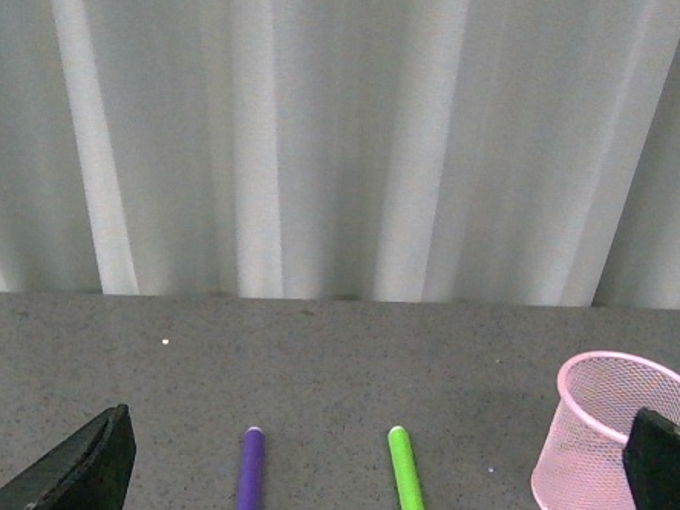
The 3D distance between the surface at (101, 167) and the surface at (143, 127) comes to 0.052 m.
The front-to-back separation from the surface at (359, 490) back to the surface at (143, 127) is 0.140 m.
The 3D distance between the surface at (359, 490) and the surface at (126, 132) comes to 0.366 m.
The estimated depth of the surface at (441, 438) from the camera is 0.470 m.
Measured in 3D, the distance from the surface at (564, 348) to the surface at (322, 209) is 0.272 m.
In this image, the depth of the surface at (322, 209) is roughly 0.608 m.
